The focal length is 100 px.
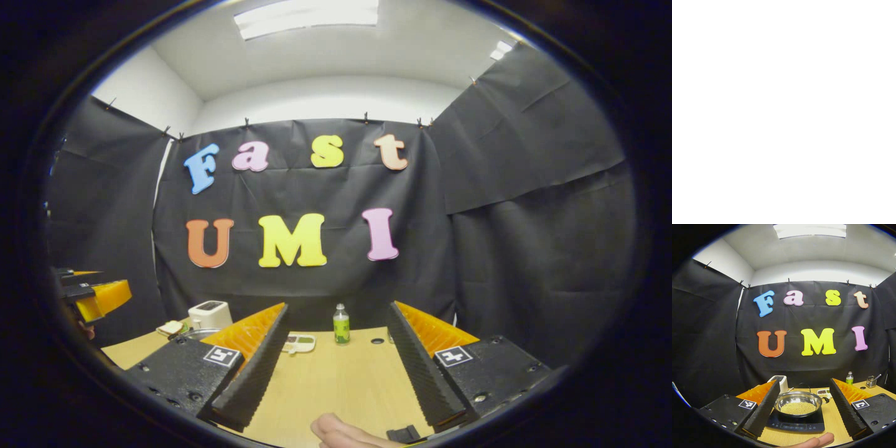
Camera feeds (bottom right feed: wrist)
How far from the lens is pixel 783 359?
0.931 m

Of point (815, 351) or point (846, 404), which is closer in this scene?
point (846, 404)

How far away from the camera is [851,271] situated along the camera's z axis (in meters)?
1.126

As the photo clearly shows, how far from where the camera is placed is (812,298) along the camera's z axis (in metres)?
1.004

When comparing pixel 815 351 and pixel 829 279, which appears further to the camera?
pixel 829 279

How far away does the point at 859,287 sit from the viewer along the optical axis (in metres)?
0.889

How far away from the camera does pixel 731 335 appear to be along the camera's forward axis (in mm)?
958

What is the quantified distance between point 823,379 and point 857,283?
1.539 metres

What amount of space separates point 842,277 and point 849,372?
5.229 ft

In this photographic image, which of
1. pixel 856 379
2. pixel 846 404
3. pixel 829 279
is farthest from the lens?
pixel 829 279

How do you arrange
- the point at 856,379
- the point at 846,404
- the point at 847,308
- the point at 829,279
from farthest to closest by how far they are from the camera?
the point at 829,279 → the point at 847,308 → the point at 856,379 → the point at 846,404

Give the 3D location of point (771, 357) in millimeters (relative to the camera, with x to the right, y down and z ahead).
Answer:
(-129, 233, 953)

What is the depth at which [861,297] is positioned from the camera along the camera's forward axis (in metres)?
0.856

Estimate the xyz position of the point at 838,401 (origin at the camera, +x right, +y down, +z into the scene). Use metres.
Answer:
(0.056, 0.088, 0.078)

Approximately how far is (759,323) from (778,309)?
0.262 meters

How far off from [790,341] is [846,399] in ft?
2.944

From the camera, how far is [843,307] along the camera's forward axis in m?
0.922

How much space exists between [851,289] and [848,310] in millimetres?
404

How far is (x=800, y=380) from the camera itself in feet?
2.801

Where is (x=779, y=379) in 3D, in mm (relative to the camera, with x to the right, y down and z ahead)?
(-45, 370, 697)

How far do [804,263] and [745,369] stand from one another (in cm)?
226.6

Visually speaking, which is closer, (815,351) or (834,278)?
(815,351)

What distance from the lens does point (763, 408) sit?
7.2 centimetres
